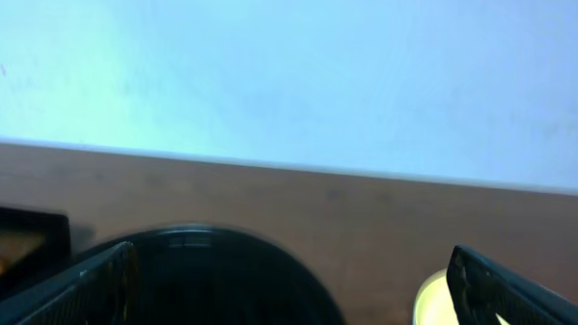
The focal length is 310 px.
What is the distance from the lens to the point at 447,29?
19.97 inches

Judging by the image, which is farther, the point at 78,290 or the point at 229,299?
the point at 229,299

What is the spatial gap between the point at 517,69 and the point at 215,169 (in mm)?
570

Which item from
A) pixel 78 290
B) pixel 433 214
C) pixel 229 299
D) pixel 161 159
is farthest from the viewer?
pixel 161 159

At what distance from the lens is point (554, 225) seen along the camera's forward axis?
0.504 metres

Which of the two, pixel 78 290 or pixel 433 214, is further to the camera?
pixel 433 214

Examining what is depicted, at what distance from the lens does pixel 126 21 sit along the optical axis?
0.557 meters

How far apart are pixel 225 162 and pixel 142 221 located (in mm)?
223

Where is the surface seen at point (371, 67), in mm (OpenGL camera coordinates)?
(144, 166, -545)

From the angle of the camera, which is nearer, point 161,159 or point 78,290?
point 78,290

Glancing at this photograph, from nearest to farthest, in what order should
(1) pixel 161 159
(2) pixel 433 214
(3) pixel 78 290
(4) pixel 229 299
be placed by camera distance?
1. (3) pixel 78 290
2. (4) pixel 229 299
3. (2) pixel 433 214
4. (1) pixel 161 159

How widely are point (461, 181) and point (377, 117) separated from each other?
8.58 inches

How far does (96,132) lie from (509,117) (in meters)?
0.811

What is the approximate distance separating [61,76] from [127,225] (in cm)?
37.6

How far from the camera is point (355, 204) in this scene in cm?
53.4

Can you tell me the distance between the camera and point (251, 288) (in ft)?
1.179

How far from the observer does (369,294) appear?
364 millimetres

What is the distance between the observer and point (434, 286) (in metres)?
0.344

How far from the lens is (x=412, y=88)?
0.552 meters

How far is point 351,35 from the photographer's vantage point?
0.527 metres

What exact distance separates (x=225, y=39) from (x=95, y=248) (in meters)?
0.385

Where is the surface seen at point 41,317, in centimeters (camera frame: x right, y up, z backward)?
(-4.8, -3.0, -6.1)

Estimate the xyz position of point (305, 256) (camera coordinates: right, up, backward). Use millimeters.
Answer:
(22, -125, -419)
